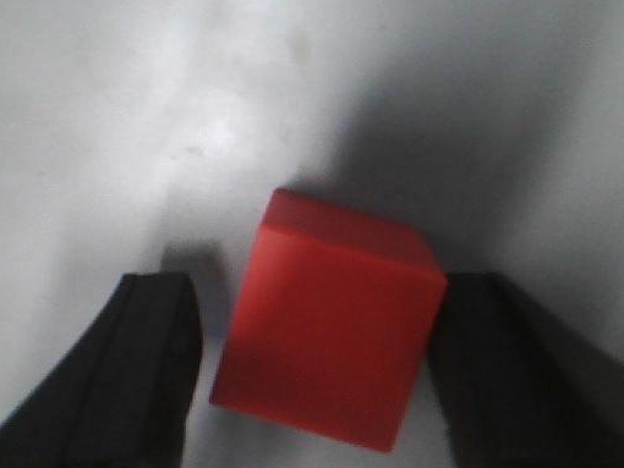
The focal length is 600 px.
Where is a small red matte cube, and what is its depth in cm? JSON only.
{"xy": [345, 285], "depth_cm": 10.6}
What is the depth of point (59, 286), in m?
0.152
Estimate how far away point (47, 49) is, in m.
0.145
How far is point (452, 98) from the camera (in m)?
0.144
